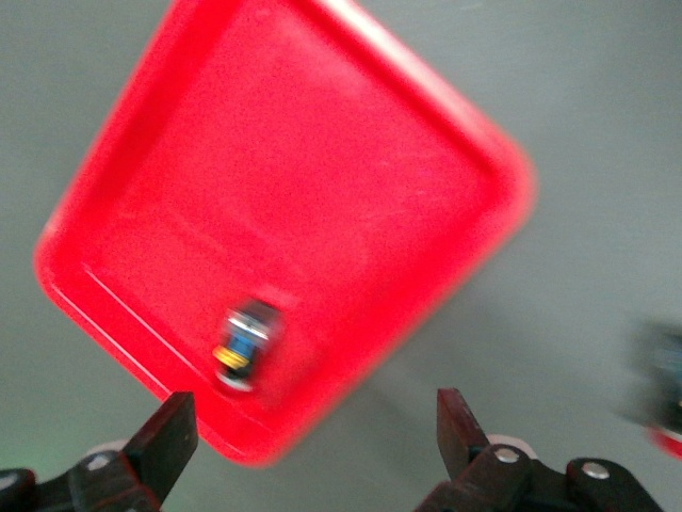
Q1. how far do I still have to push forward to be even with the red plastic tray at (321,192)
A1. 6.0 in.

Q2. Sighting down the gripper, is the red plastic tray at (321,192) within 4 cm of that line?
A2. No.

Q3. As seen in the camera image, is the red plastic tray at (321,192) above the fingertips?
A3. Yes.

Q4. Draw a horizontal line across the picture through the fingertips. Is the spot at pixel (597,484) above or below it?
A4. Below.

